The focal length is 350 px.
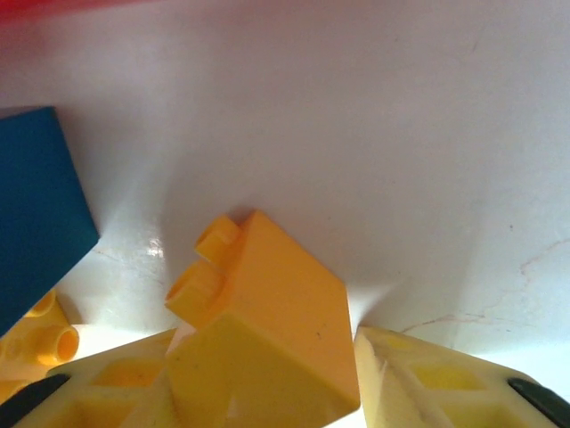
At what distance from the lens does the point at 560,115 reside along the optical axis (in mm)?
63

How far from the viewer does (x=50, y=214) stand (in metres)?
0.07

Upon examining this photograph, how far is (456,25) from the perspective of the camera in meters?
0.06

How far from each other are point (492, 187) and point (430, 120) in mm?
20

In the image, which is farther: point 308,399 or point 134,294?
point 134,294

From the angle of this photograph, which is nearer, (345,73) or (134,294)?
(345,73)

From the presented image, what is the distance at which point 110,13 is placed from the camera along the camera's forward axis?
6.0 cm

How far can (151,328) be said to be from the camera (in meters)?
0.10

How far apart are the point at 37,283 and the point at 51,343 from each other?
3.1 cm

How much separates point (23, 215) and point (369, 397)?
8.2 centimetres

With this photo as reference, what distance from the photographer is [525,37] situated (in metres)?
0.06

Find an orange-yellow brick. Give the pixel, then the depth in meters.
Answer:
[267,303], 0.058 meters

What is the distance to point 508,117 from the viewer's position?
6.4 centimetres

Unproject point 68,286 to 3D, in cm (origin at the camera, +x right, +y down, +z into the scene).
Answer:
(-5.6, 1.9, 9.0)

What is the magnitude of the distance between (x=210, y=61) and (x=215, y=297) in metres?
0.04

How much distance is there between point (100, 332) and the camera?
97mm

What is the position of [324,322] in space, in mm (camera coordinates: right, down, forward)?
(8, 21, 68)
